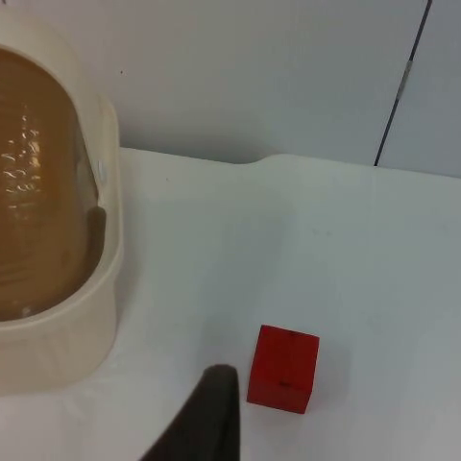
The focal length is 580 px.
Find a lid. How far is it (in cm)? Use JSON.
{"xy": [12, 191], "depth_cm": 36.9}
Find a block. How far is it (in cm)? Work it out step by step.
Location: (284, 368)
Endpoints: (275, 408), (291, 330)
Apparent size = √((291 - 275)² + (408 - 330)²) = 80 px
True size ≈ 6.7 cm
Distance = focal length · true size / apparent size = 580 · 6.7 / 80 = 48.6 cm
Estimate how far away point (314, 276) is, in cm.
58.5
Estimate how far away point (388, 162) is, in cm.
68.3
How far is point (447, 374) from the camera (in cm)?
53.1
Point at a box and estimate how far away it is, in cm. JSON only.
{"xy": [104, 289], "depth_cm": 40.5}
